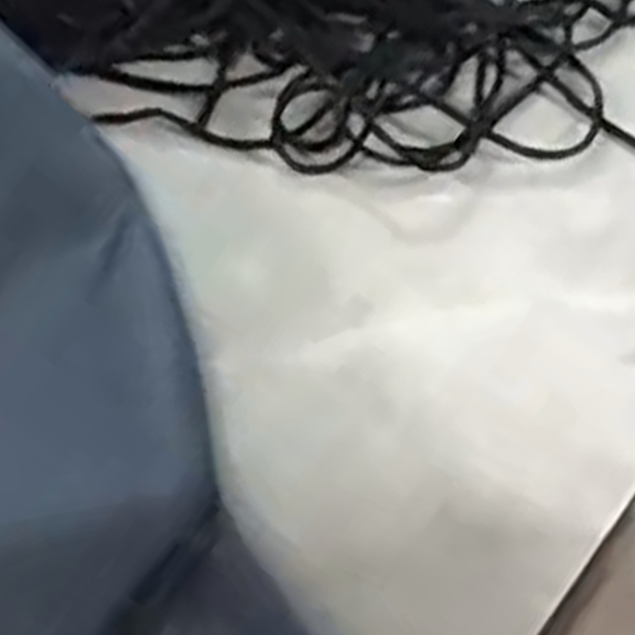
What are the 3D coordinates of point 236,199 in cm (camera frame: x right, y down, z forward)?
(-3.0, -4.5, 49.1)

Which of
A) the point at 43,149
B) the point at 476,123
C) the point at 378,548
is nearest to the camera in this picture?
the point at 378,548

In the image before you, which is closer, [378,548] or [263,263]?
[378,548]

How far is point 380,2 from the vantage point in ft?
1.723

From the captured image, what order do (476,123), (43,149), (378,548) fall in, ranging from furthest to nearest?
1. (476,123)
2. (43,149)
3. (378,548)

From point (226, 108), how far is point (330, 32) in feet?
0.174

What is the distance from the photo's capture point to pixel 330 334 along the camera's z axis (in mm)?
459

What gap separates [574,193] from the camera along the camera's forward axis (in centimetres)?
48.5

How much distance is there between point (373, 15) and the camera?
20.67 inches

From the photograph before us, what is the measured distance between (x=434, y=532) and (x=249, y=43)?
22.8cm

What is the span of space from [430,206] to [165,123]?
0.363 ft

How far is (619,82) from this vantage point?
0.513m

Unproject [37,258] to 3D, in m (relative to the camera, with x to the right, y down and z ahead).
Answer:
(-0.088, -0.019, 0.416)

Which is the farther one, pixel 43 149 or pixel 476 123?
pixel 476 123

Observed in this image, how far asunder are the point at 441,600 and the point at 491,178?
17.8 centimetres

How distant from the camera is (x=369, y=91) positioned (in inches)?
20.34

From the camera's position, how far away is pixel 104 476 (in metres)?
0.371

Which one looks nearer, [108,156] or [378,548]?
[378,548]

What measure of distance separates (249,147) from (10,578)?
0.214 meters

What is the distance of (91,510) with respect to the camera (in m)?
0.362

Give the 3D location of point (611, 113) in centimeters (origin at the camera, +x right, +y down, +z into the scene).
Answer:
(11.8, -8.1, 50.5)

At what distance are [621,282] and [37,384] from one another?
0.210m

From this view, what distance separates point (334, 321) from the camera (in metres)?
0.463
